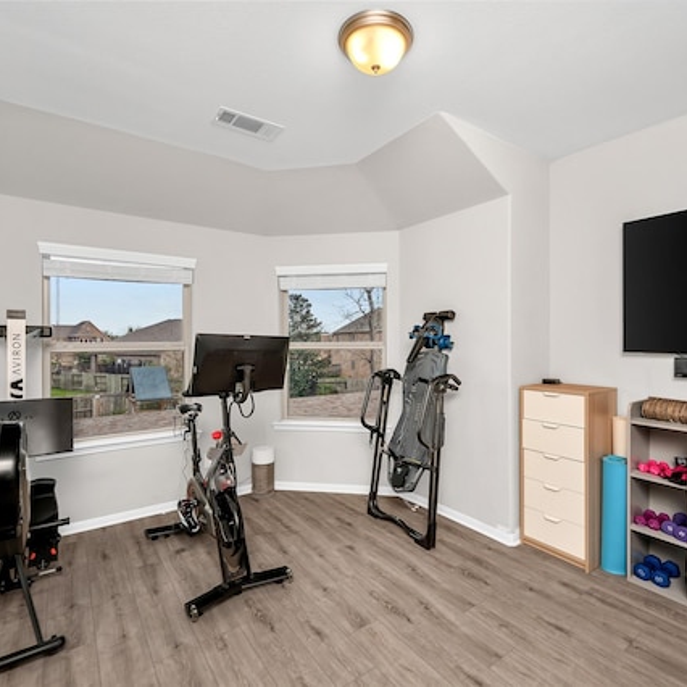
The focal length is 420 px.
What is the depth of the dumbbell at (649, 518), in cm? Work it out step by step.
Edge pixels: (632, 521), (670, 519)
Actual span ~ 23.1 cm
Span in pixels = sqrt((670 - 632)**2 + (521 - 519)**2) = 38 px
Depth = focal length * actual span / span in pixels = 420 * 23.1 / 38 = 255.3 cm
